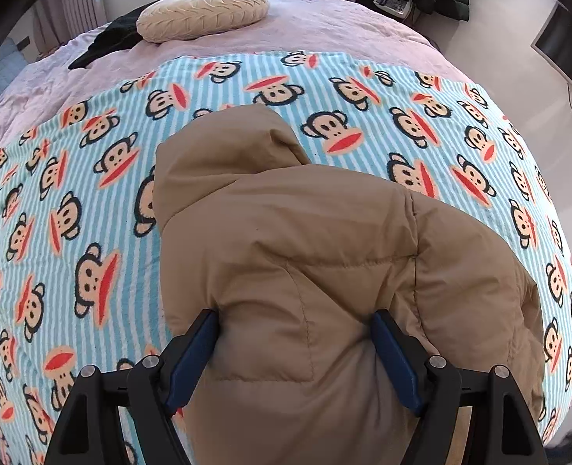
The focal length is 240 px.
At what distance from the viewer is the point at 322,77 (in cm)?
33.1

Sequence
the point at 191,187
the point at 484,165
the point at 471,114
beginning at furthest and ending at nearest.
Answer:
the point at 471,114 > the point at 484,165 > the point at 191,187

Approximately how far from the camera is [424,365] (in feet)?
0.214

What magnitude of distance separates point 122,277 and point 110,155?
0.584 ft

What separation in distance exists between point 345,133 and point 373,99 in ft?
0.364

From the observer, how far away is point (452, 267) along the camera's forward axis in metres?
0.104

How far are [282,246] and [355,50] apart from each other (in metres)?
0.545

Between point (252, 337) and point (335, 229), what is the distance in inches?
2.45

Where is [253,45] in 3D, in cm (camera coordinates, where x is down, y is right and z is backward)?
(-38.7, -7.1, -38.3)

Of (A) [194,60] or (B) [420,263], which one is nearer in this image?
(B) [420,263]

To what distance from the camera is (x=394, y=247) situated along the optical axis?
0.112 metres

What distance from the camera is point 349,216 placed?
4.36 inches

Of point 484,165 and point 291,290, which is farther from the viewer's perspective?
point 484,165

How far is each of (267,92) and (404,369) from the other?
349mm

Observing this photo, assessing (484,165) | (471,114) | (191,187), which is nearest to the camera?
(191,187)

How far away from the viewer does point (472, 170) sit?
0.910 feet

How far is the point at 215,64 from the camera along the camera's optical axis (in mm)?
330

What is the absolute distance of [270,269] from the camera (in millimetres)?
109

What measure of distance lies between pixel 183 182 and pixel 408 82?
1.523 ft

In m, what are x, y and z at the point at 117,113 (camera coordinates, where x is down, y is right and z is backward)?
(-0.192, -0.265, -0.276)

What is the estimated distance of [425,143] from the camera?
29.2 cm

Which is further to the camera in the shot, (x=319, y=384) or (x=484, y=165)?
(x=484, y=165)

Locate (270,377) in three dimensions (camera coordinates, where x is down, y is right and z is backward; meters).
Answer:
(0.064, -0.008, -0.093)
